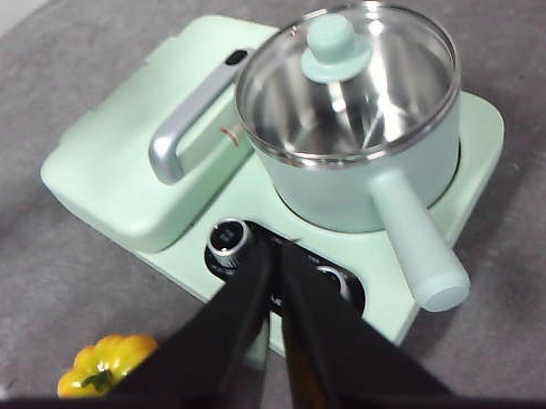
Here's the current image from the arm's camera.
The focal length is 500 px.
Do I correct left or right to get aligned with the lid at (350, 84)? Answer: Right, judging by the image.
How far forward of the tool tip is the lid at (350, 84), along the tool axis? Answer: 23.0 cm from the fingertips.
